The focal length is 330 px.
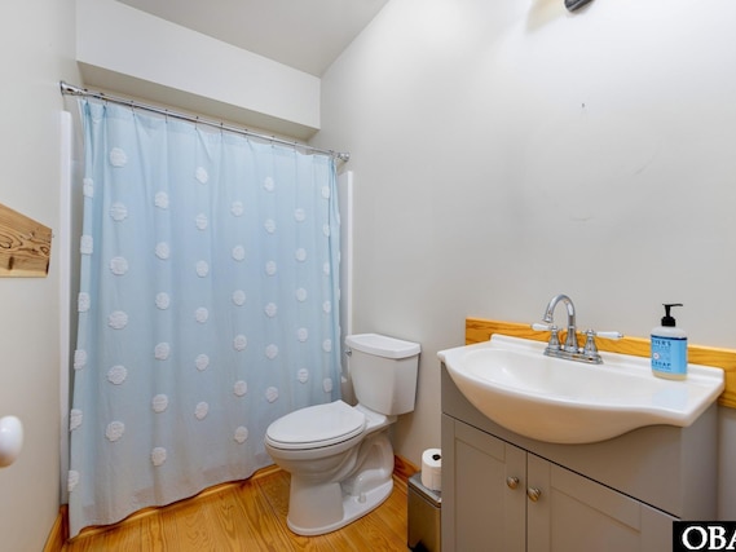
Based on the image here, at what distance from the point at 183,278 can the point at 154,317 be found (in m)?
0.21

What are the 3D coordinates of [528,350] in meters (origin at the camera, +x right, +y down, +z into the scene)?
(0.53, 0.25, 1.12)

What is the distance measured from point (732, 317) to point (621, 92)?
0.67m

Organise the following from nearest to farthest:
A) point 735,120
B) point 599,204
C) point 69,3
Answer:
point 735,120 < point 599,204 < point 69,3

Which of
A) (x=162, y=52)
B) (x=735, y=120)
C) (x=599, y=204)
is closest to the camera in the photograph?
(x=735, y=120)

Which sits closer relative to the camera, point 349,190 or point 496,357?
point 496,357

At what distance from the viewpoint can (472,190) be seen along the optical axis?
1.37 m

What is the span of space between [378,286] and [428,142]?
2.62 ft

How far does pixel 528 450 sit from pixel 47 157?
1.85m

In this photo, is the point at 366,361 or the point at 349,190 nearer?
the point at 366,361

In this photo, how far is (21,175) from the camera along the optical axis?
3.07 ft

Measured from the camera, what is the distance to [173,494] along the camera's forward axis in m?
1.55

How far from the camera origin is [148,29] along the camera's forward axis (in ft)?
5.78

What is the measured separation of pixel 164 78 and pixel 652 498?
8.34 ft

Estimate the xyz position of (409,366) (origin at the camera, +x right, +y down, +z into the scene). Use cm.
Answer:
(19, 43, 159)

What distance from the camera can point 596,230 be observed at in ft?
3.36

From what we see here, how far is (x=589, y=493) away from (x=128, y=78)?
2.53 m

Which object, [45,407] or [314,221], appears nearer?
[45,407]

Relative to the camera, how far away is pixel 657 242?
3.00ft

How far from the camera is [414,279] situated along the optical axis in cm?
165

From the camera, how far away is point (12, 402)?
86 cm

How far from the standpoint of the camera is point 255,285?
178cm

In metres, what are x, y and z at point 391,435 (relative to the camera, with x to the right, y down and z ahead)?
(0.12, 0.88, 1.83)
